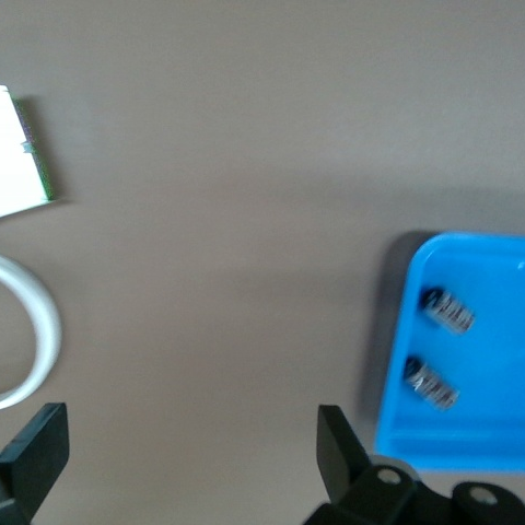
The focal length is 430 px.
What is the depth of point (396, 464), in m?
0.12
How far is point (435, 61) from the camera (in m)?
0.39
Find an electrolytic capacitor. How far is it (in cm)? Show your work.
Pixel: (426, 382)
Opposite edges: (419, 394), (437, 374)
Size in pixels = √((437 − 419)² + (394 − 374)²) = 27 px
Actual size ≈ 2.8 cm
Distance from the camera = focal length × actual size / size in pixels = 430 × 2.8 / 27 = 44.6 cm
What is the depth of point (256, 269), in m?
0.42
